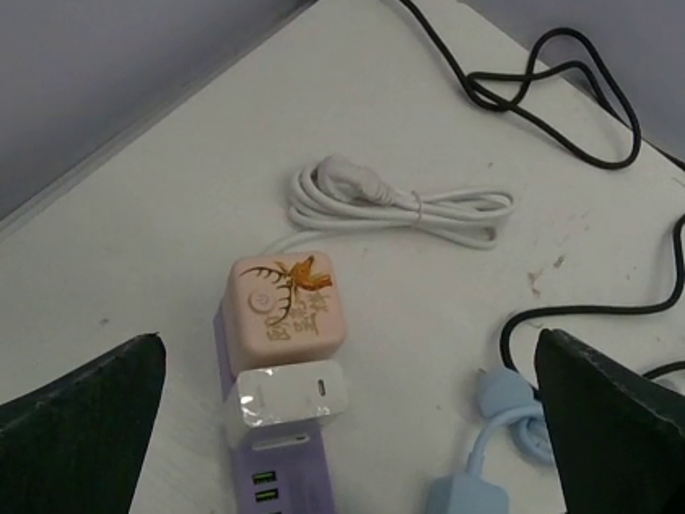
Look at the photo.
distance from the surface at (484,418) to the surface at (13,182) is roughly 35.8 cm
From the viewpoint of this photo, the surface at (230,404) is 33.7 cm away.
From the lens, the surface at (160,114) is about 47.9 cm away.
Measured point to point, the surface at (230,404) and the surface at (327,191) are 17.0 cm apart.
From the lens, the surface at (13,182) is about 44.0 cm away.
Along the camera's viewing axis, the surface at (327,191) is 44.5 cm out.
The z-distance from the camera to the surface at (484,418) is 43.5 cm.
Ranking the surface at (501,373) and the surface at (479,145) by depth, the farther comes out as the surface at (479,145).
